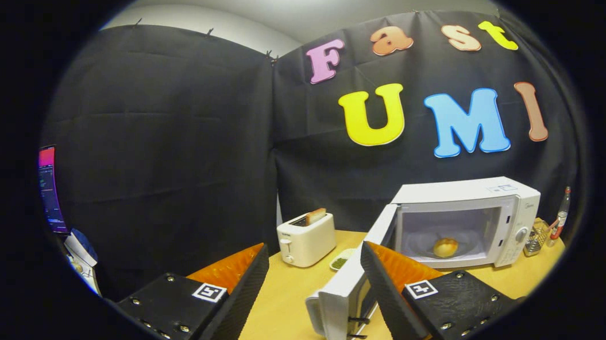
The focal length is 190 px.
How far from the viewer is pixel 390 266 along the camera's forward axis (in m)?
0.097

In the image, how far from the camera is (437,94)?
0.566m

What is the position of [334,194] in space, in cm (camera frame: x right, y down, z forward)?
(14.7, 13.2, 88.0)

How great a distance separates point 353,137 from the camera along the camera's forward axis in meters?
0.821

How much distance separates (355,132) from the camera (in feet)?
2.668

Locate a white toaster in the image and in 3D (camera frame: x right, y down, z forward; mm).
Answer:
(305,239), at (6, 223, 495)

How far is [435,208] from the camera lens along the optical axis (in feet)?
1.016

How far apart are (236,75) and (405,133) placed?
92.6 centimetres

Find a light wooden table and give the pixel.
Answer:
[286,313]

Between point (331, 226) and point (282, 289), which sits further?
point (331, 226)

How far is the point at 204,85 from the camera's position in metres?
0.738

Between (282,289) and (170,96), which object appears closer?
(282,289)

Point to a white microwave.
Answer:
(476, 216)

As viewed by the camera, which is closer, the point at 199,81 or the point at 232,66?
the point at 199,81

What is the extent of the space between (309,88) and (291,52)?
40.7cm

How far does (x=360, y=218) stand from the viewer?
2.639 feet

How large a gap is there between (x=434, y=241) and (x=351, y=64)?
0.965 metres

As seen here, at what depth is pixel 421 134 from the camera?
0.635 m

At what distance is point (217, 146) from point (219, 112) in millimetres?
197

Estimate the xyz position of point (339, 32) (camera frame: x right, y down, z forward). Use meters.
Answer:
(0.200, -0.968, 0.830)
